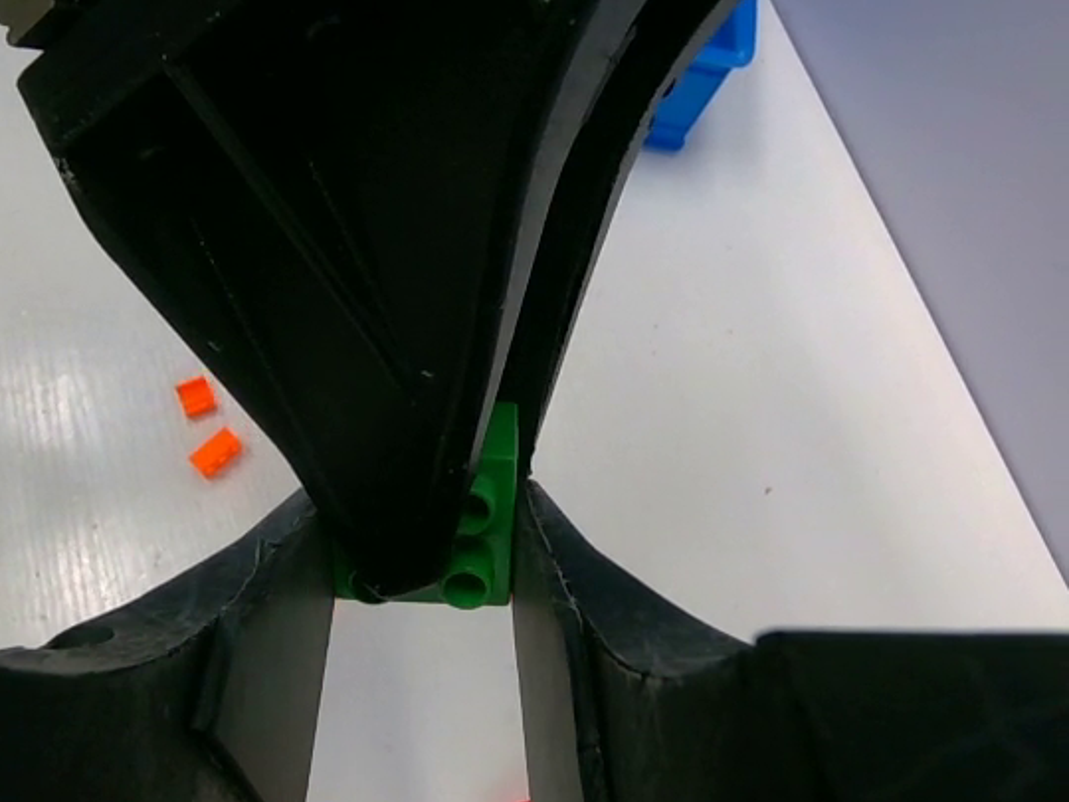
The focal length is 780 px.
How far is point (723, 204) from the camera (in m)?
0.468
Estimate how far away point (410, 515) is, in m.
0.114
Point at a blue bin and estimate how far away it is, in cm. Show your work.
Pixel: (733, 48)
Opposite edges: (652, 147), (756, 17)
Size in the image = sqrt((756 - 652)^2 + (147 - 17)^2) = 166 px
Physical size ≈ 8.7 cm
Depth = focal length * physical size / size in the image = 780 * 8.7 / 166 = 40.9 cm
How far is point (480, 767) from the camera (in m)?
0.362
